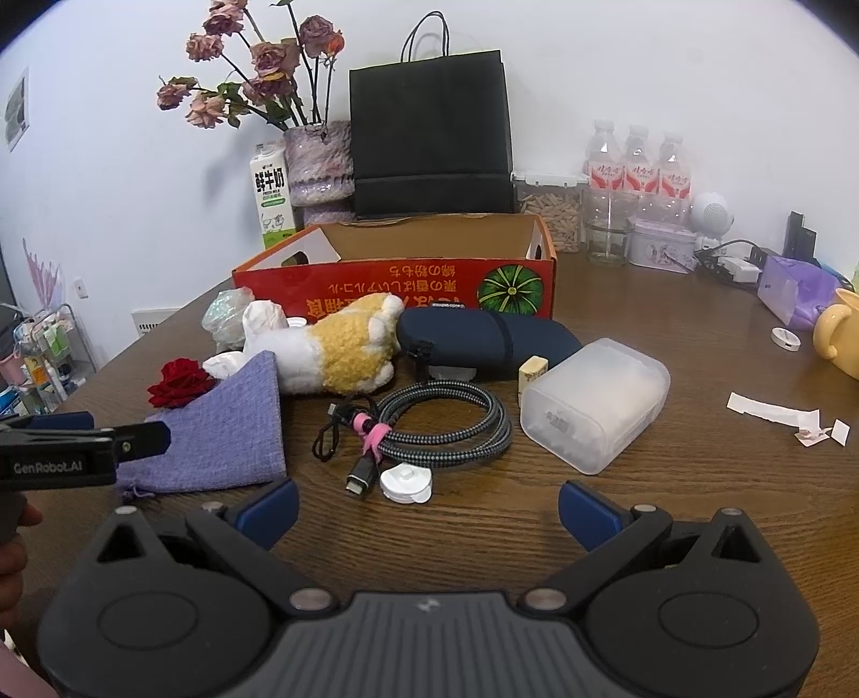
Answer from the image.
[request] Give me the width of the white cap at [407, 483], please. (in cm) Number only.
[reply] 2.8
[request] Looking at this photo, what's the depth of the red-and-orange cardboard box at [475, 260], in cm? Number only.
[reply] 33.4
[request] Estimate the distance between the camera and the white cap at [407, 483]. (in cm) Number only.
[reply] 21.3
